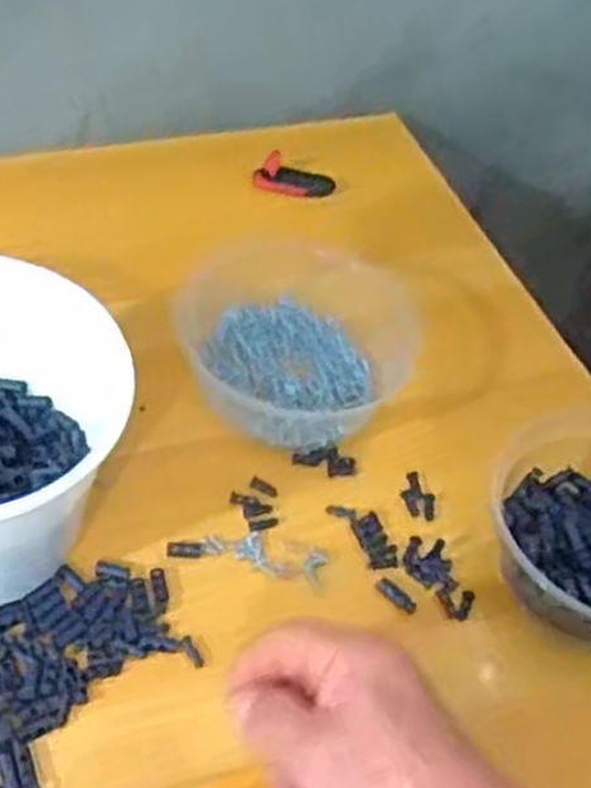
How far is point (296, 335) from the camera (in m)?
0.588
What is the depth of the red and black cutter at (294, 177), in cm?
74.8
